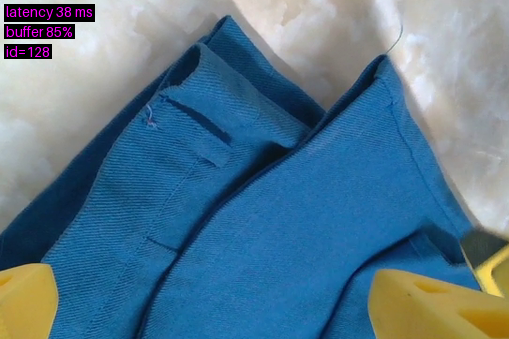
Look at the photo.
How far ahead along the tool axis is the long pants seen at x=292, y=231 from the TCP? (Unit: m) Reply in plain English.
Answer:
About 0.119 m.
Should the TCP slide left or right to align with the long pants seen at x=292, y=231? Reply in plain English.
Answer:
Hmm, right.
